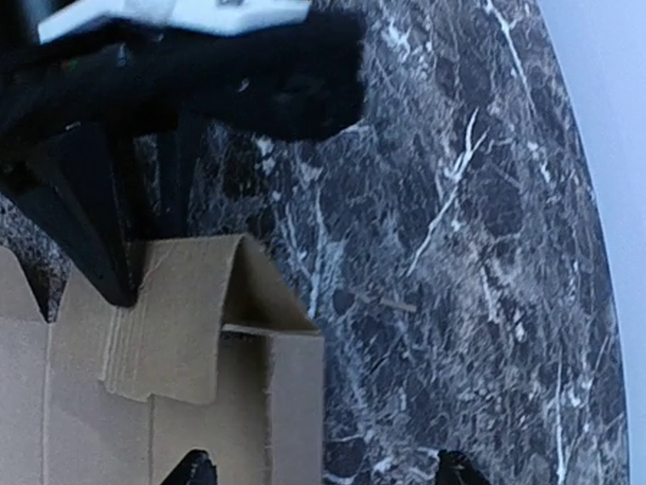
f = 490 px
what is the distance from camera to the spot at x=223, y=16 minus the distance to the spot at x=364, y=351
-210 millimeters

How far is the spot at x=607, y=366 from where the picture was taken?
444 millimeters

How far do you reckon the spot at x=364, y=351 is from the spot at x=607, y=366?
305 millimeters

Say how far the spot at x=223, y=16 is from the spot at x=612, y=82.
514 millimeters

